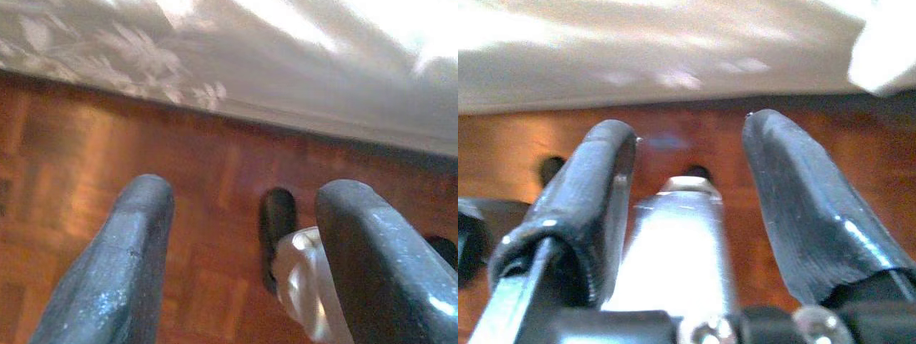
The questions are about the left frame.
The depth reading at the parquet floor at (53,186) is 668 millimetres.
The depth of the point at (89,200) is 666 millimetres.
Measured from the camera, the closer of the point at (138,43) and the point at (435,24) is the point at (435,24).
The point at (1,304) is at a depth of 678 millimetres.
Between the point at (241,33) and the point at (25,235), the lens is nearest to the point at (241,33).
